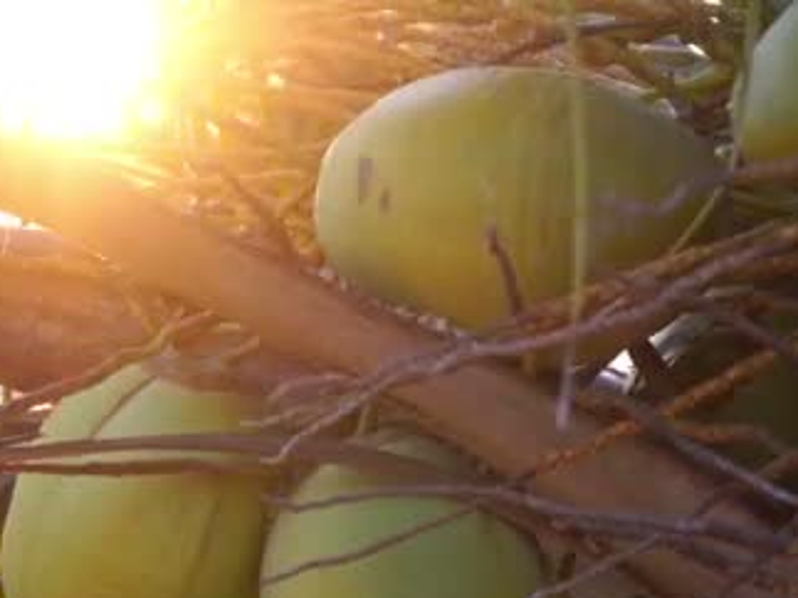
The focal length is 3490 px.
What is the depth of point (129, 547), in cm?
219.7
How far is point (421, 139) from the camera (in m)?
2.086
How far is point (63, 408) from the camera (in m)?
2.305
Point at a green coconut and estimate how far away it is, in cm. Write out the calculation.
Position in the image: (500, 186)
Endpoints: (317, 216), (717, 161)
Apparent span = √((717 − 317)² + (216 − 161)²) = 404 px
Actual span ≈ 24.0 cm
Distance from the camera = focal length × actual span ÷ apparent span = 3490 × 24.0 ÷ 404 = 207.3 cm
